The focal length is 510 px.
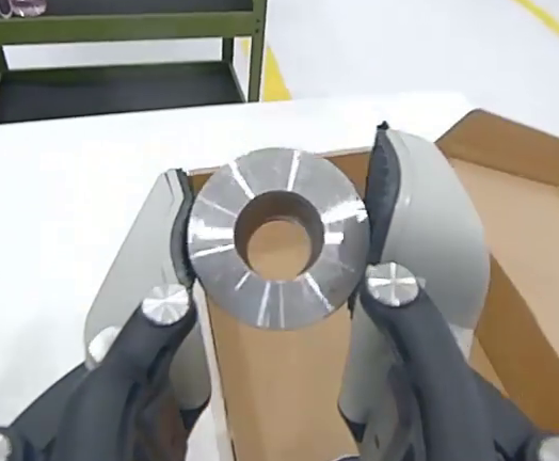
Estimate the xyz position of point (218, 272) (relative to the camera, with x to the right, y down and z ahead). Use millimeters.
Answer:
(-14, 9, 111)

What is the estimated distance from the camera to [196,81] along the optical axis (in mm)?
1348

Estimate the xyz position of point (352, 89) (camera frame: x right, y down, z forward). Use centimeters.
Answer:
(22.7, -46.6, 165.3)

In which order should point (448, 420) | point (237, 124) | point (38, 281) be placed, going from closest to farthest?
point (448, 420) → point (38, 281) → point (237, 124)

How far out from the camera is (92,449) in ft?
0.225

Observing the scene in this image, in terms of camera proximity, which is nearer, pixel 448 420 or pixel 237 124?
pixel 448 420

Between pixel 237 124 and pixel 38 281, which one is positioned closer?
pixel 38 281

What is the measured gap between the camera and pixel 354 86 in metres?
1.662

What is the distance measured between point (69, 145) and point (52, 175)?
4.5 cm

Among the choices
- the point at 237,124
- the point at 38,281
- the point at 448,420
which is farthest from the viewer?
the point at 237,124

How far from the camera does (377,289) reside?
90 mm

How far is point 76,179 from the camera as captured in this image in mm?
500

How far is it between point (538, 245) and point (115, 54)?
1614 mm

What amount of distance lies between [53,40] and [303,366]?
2.942 ft

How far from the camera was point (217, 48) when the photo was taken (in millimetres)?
1752

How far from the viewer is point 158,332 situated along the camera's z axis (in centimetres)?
8.6

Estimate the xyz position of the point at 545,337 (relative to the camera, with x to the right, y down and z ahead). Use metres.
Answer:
(0.170, 0.070, 0.331)

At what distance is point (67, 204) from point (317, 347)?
0.267m

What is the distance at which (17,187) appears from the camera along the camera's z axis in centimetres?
49.2

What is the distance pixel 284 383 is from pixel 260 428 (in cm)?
3.5

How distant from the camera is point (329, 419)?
36.1 centimetres

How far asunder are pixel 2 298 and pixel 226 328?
7.10 inches

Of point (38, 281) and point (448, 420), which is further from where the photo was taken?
point (38, 281)
